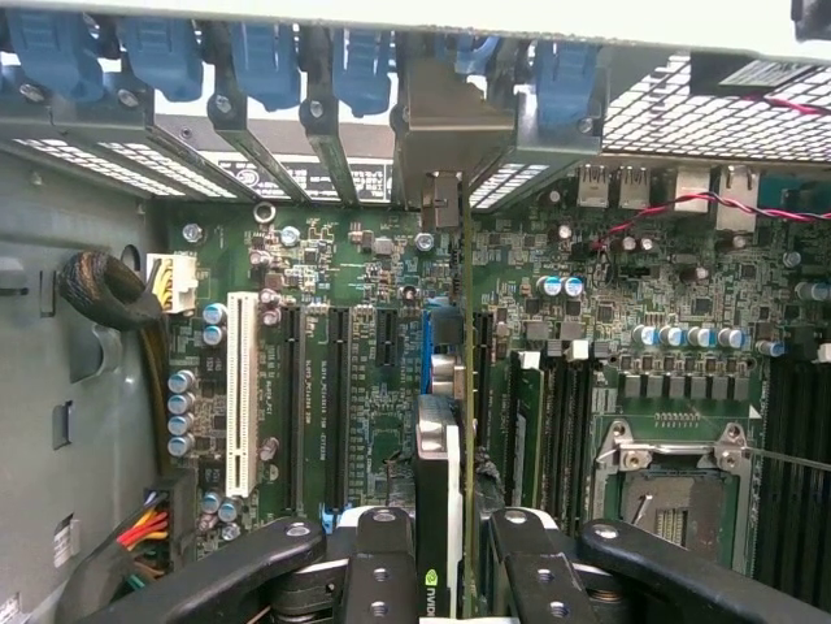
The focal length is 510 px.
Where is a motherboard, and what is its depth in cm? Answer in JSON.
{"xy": [627, 343], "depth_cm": 23.3}
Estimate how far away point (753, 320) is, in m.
0.236
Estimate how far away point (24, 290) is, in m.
0.144
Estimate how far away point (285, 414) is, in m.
0.225
